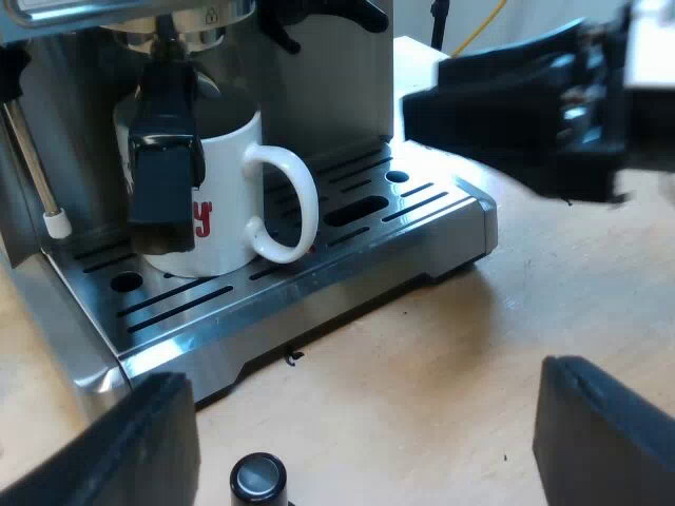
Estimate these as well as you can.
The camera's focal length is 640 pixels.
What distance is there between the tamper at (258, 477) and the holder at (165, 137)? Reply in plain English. The distance is about 147 mm.
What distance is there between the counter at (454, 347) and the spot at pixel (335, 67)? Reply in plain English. The distance is about 220 mm.
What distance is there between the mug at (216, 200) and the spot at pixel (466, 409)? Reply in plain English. The distance is about 198 mm.
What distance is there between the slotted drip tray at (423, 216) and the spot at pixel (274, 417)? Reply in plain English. The distance is about 176 mm.
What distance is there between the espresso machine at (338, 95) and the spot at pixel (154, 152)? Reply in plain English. The distance is about 274 mm.
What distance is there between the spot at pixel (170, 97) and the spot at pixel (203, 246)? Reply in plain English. The distance is about 123 mm.
